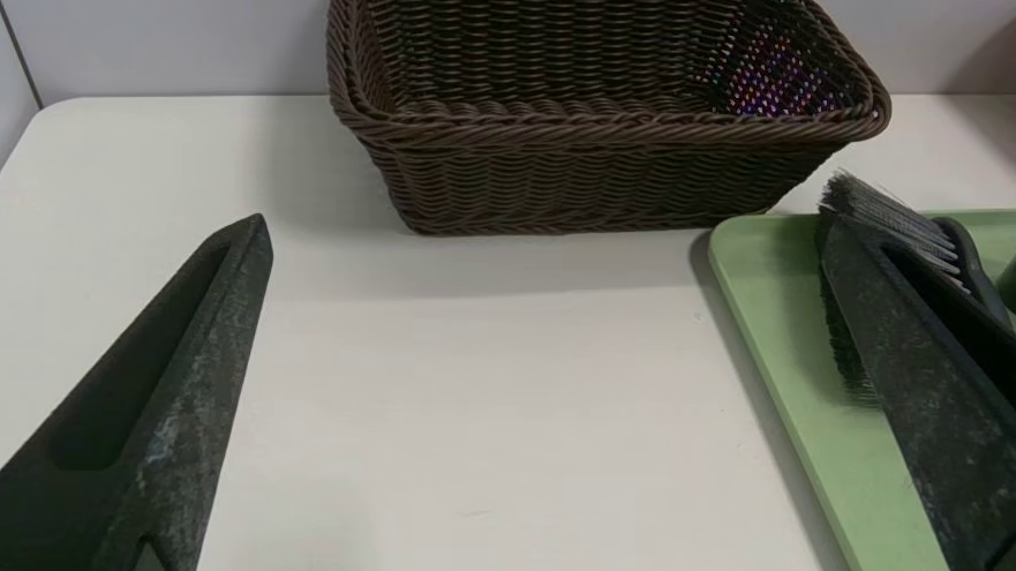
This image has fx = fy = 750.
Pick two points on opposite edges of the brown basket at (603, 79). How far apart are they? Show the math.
Real size ≈ 29.2 cm
Edge pixels: (330, 92), (887, 92)
Size in the image = 887 - 330 = 557 px
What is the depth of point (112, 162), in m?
0.477
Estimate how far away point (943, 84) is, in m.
0.600
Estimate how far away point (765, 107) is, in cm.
48.7
